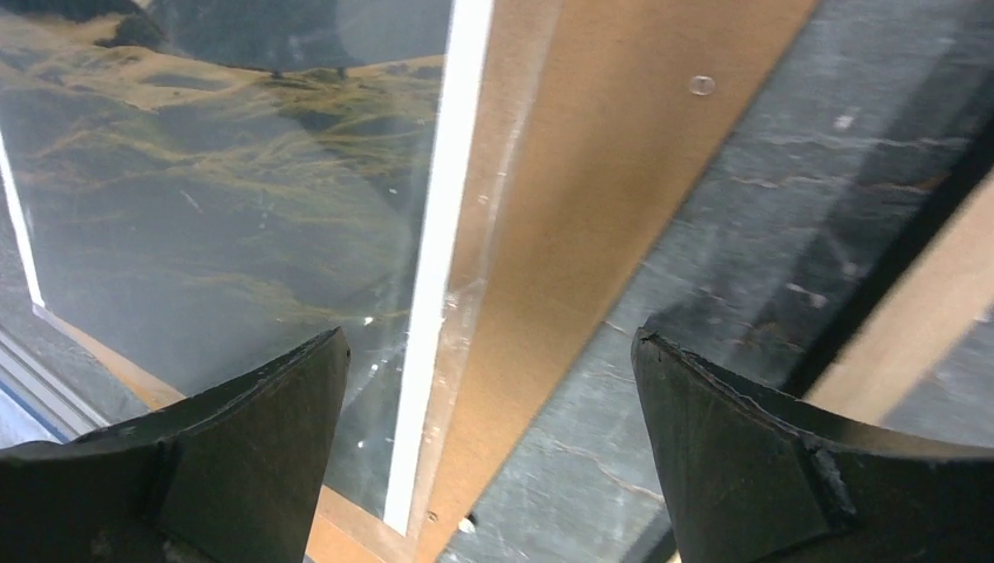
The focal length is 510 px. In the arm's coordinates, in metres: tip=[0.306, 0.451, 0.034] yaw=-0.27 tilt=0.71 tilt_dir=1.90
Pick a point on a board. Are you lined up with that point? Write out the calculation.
Board: pixel (585, 176)
Where the gripper would land, going straight down: (517, 317)
Error right in the image ≈ 0.021 m
Error up in the image ≈ 0.046 m
Image right, in the arm's axes = (cos(yaw), sin(yaw)) = (cos(-0.27), sin(-0.27)) = (0.964, -0.267)
Image up, in the arm's axes = (-sin(yaw), cos(yaw)) = (0.267, 0.964)
Move = error right * image right + error up * image up = 0.021 * (0.964, -0.267) + 0.046 * (0.267, 0.964) = (0.033, 0.039) m
Goal = tip + move = (0.306, 0.451) + (0.033, 0.039) = (0.339, 0.490) m
Distance to move = sqrt(0.033^2 + 0.039^2) = 0.051 m
Lined up (within 0.02 m)? 0.051 >= 0.02, so no
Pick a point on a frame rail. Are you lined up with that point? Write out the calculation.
Frame rail: pixel (926, 317)
Where the gripper would land, going straight down: (517, 317)
Error right in the image ≈ 0.105 m
Error up in the image ≈ 0.018 m
Image right, in the arm's axes = (cos(yaw), sin(yaw)) = (cos(-0.27), sin(-0.27)) = (0.964, -0.267)
Image up, in the arm's axes = (-sin(yaw), cos(yaw)) = (0.267, 0.964)
Move = error right * image right + error up * image up = 0.105 * (0.964, -0.267) + 0.018 * (0.267, 0.964) = (0.106, -0.011) m
Goal = tip + move = (0.306, 0.451) + (0.106, -0.011) = (0.412, 0.440) m
Distance to move = sqrt(0.106^2 + (-0.011)^2) = 0.107 m
Lined up (within 0.02 m)? 0.107 >= 0.02, so no
